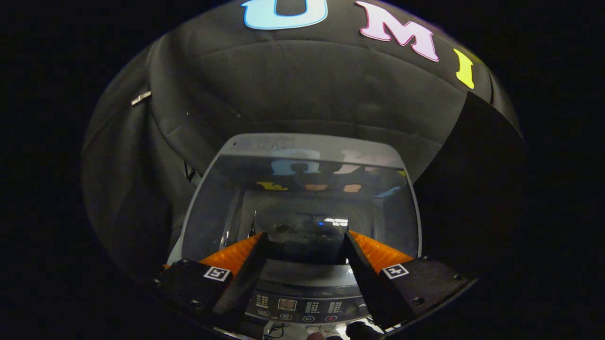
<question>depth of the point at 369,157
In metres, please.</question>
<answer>0.242 metres.</answer>
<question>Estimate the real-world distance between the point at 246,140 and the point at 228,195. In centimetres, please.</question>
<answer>13.1 centimetres.</answer>
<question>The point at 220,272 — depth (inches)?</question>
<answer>2.5 inches.</answer>
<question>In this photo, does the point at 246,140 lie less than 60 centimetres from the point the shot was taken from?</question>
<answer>Yes.</answer>
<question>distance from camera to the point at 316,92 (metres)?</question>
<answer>0.443 metres.</answer>
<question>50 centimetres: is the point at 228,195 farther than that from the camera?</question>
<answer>No.</answer>
